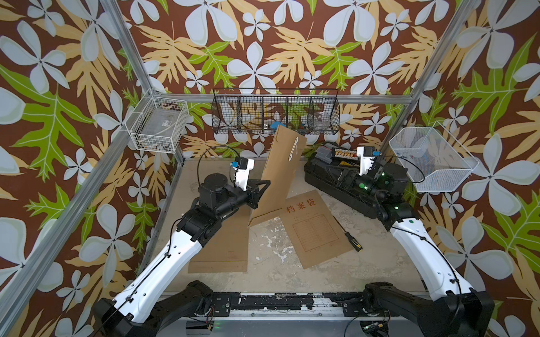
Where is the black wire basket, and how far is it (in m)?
(263, 111), 0.985 m
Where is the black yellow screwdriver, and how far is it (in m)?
(358, 247), 0.869 m
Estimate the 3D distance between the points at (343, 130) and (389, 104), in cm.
23.5
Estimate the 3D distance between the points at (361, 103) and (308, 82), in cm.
28.4
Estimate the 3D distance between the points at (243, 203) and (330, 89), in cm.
68.5
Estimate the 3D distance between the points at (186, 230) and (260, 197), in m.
0.230
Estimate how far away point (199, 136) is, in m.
1.136
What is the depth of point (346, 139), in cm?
115.9
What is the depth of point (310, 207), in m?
1.019
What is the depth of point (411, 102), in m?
0.951
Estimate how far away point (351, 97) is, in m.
0.964
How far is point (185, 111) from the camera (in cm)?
92.8
